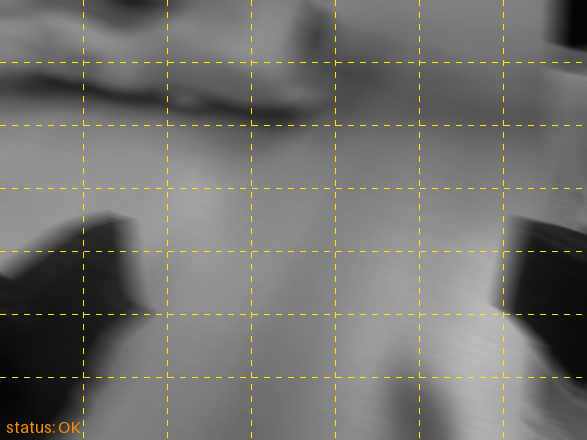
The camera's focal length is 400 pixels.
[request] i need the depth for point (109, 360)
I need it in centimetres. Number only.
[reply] 12.2
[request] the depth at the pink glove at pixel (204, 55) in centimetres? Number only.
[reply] 16.2
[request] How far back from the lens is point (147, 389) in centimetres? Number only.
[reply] 11.7
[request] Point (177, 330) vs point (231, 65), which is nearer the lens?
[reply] point (177, 330)
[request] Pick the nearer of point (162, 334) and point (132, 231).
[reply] point (162, 334)
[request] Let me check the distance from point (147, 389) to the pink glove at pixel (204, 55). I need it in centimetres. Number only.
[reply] 12.7
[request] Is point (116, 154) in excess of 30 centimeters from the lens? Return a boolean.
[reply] False
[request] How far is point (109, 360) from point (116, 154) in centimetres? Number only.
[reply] 9.4
